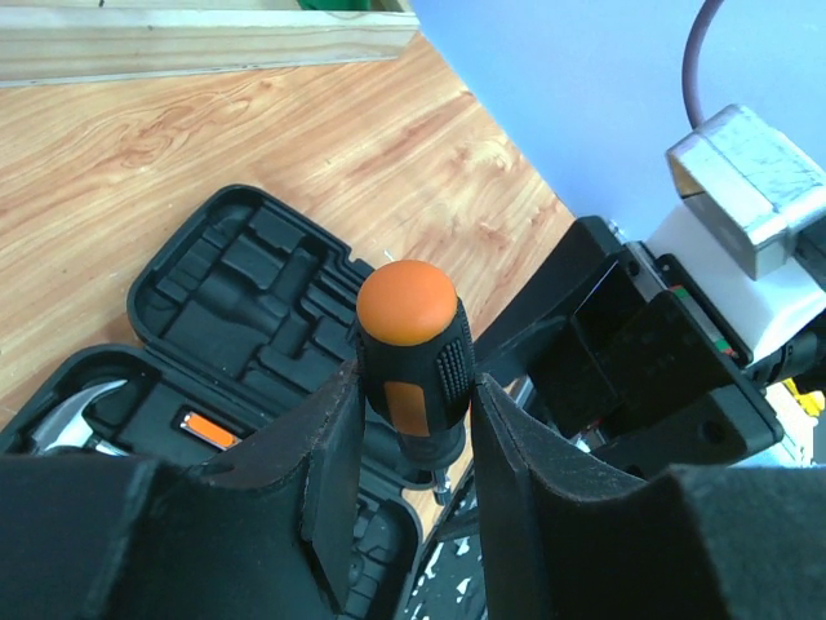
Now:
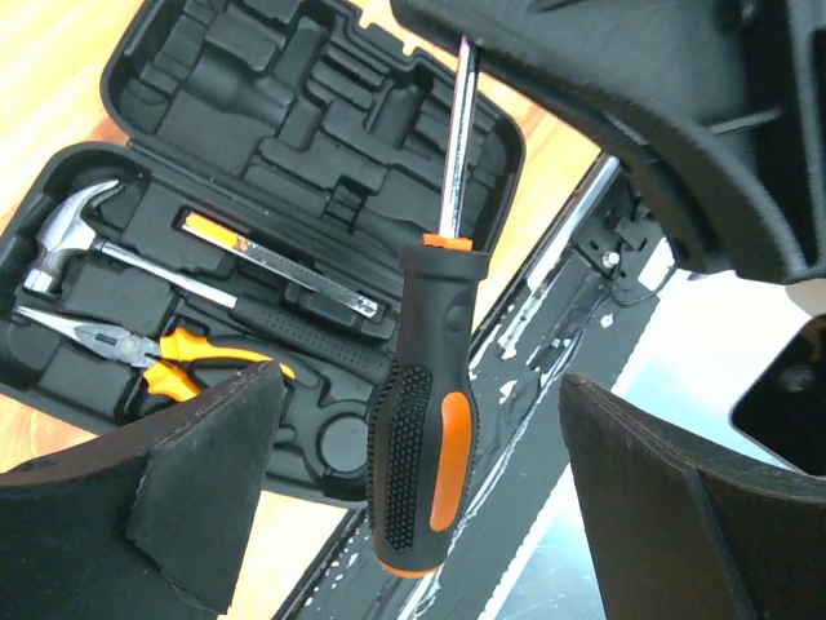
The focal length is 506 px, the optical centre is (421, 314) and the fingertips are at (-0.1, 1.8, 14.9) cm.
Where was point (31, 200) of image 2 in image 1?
[40, 398]
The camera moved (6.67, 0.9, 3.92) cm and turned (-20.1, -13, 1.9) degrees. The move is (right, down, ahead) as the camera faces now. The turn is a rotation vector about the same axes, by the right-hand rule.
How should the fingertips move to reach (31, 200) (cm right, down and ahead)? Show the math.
Match in image 1: (40, 398)
Lens distortion: small
Without the rotation = (40, 398) rotated by (20.1, 13, -1.9) degrees = (196, 228)
Parallax in x = 196 − 31 = 165 px
Pixels from centre = 196 − 421 = -225 px
Depth = (focal length × move right − pixels from centre × move ahead) / parallax = (506 × 6.67 − (-225) × 3.92) / 165 = (3375.02 − (-882)) / 165 = 4257.02 / 165 = 25.8 cm
Right of the camera ≈ -20.2 cm
Down from the camera ≈ -5.9 cm
Offset = (right, down, depth) − fingertips = (-20.2, -5.9, 25.8) − (-0.1, 1.8, 14.9) = (-20.1, -7.7, 10.9) cm
Between the fingers? no
